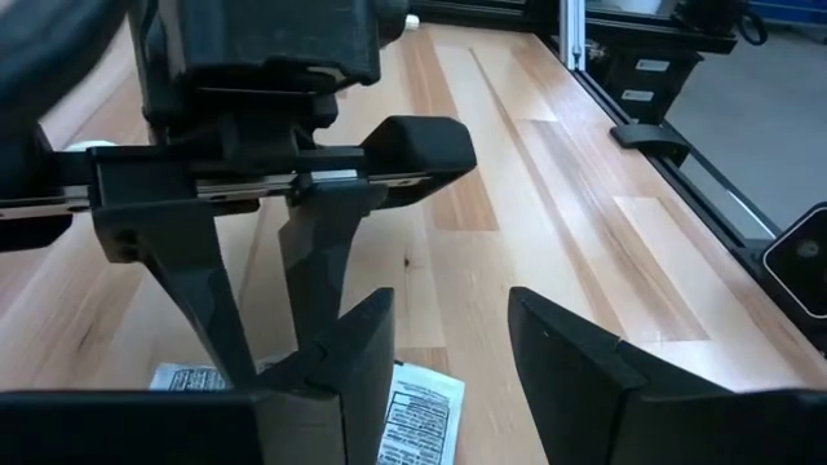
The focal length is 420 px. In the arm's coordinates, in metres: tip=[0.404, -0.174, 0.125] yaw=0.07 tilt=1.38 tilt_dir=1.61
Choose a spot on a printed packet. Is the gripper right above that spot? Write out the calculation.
Printed packet: pixel (420, 413)
Where the gripper would land: (418, 455)
Error right in the picture ~ 0.000 m
Error up in the picture ~ 0.014 m
Picture right, in the arm's axes = (cos(yaw), sin(yaw)) = (cos(0.07), sin(0.07)) = (0.998, 0.070)
Picture up, in the arm's axes = (-sin(yaw), cos(yaw)) = (-0.070, 0.998)
Move = error right * picture right + error up * picture up = 0.000 * (0.998, 0.070) + 0.014 * (-0.070, 0.998) = (-0.001, 0.014) m
Target = tip + move = (0.404, -0.174) + (-0.001, 0.014) = (0.403, -0.160) m
Length of the move = sqrt((-0.001)**2 + 0.014**2) = 0.014 m
Lined up (within 0.02 m)? 0.014 < 0.02, so yes
